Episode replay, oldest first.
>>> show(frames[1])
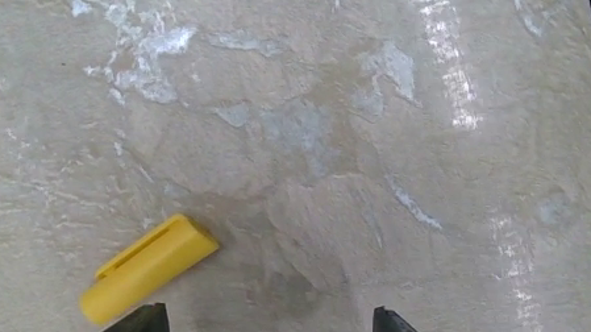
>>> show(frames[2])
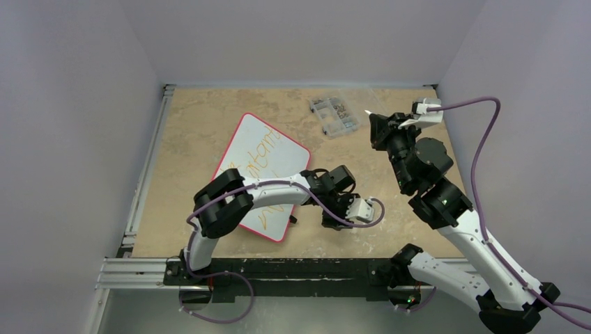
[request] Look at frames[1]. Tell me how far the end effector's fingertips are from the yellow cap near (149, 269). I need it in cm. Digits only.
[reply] 3.7
